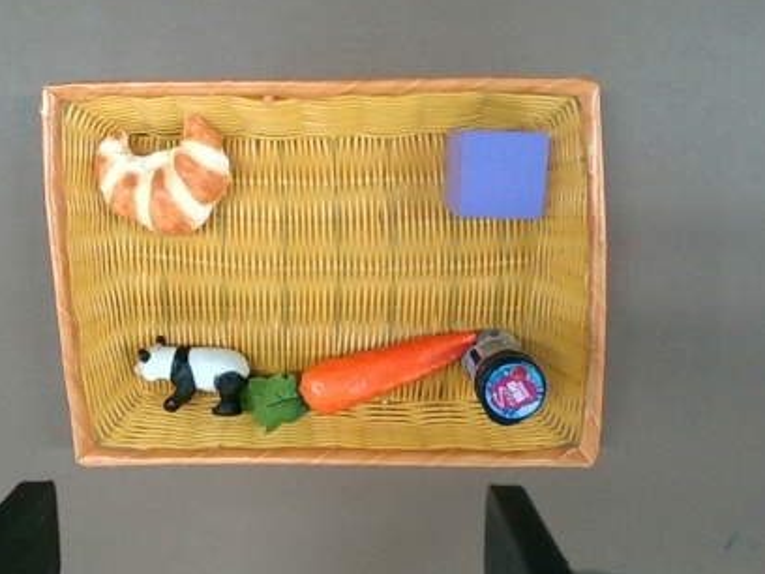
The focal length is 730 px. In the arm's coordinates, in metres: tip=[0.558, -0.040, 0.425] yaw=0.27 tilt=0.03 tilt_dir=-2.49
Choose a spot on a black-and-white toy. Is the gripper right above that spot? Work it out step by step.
Black-and-white toy: pixel (195, 368)
Where the gripper would land: (318, 279)
Gap right in the picture ≈ -0.095 m
Gap up in the picture ≈ -0.064 m
Picture right, in the arm's axes = (cos(yaw), sin(yaw)) = (cos(0.27), sin(0.27)) = (0.964, 0.267)
Picture up, in the arm's axes = (-sin(yaw), cos(yaw)) = (-0.267, 0.964)
Move = gap right × picture right + gap up × picture up = -0.095 × (0.964, 0.267) + (-0.064) × (-0.267, 0.964) = (-0.074, -0.087) m
Target = tip + move = (0.558, -0.040) + (-0.074, -0.087) = (0.484, -0.127) m
Length of the move = √((-0.074)² + (-0.087)²) = 0.114 m
Lined up (within 0.02 m)? 0.114 ≥ 0.02, so no
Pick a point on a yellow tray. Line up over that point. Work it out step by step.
Yellow tray: pixel (330, 254)
Where the gripper would land: (318, 279)
Gap right in the picture ≈ 0.011 m
Gap up in the picture ≈ 0.021 m
Picture right, in the arm's axes = (cos(yaw), sin(yaw)) = (cos(0.27), sin(0.27)) = (0.964, 0.267)
Picture up, in the arm's axes = (-sin(yaw), cos(yaw)) = (-0.267, 0.964)
Move = gap right × picture right + gap up × picture up = 0.011 × (0.964, 0.267) + 0.021 × (-0.267, 0.964) = (0.005, 0.023) m
Target = tip + move = (0.558, -0.040) + (0.005, 0.023) = (0.563, -0.017) m
Length of the move = √(0.005² + 0.023²) = 0.024 m
Lined up before the move (within 0.02 m)? 0.024 ≥ 0.02, so no
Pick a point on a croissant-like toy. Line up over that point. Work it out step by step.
Croissant-like toy: pixel (167, 190)
Where the gripper would land: (318, 279)
Gap right in the picture ≈ -0.107 m
Gap up in the picture ≈ 0.075 m
Picture right, in the arm's axes = (cos(yaw), sin(yaw)) = (cos(0.27), sin(0.27)) = (0.964, 0.267)
Picture up, in the arm's axes = (-sin(yaw), cos(yaw)) = (-0.267, 0.964)
Move = gap right × picture right + gap up × picture up = -0.107 × (0.964, 0.267) + 0.075 × (-0.267, 0.964) = (-0.123, 0.044) m
Target = tip + move = (0.558, -0.040) + (-0.123, 0.044) = (0.435, 0.004) m
Length of the move = √((-0.123)² + 0.044²) = 0.131 m
Lined up before the move (within 0.02 m)? 0.131 ≥ 0.02, so no
